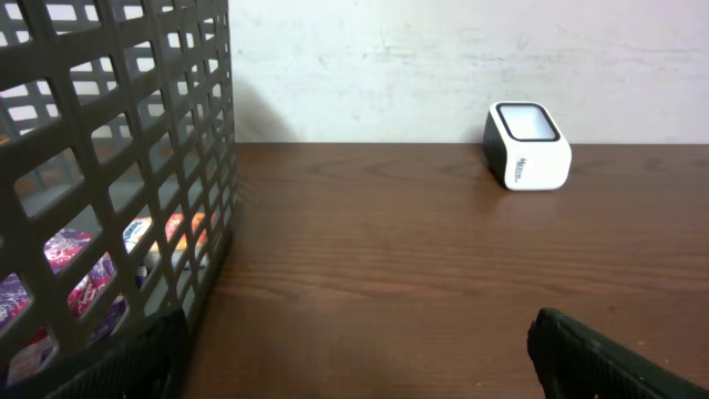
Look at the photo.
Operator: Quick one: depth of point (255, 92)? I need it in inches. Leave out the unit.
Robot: 22.4
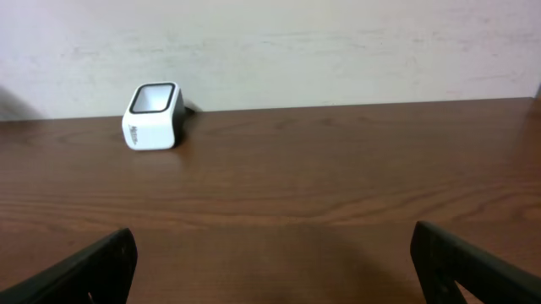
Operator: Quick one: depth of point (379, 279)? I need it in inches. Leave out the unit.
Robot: 10.1
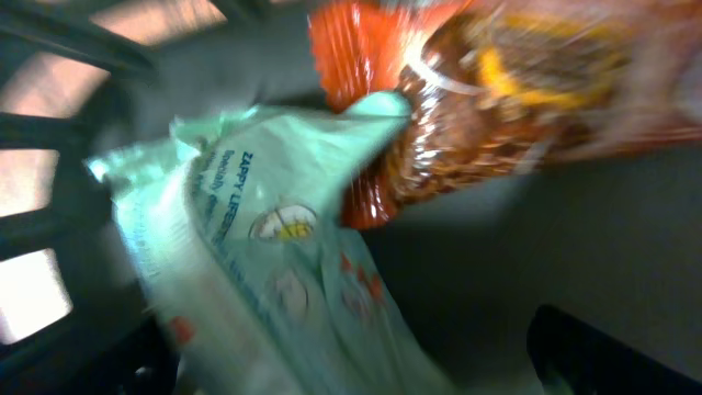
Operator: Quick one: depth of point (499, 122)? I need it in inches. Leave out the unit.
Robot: 2.9
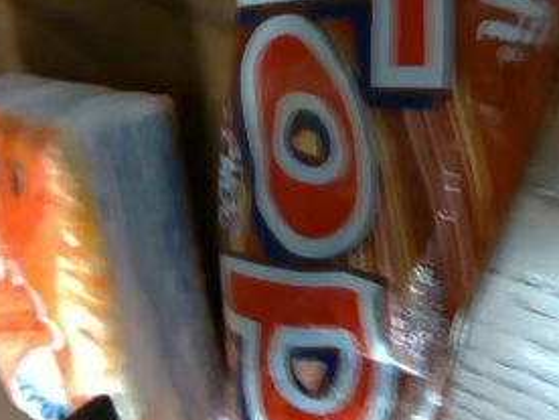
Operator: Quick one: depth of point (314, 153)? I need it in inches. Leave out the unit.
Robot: 3.3
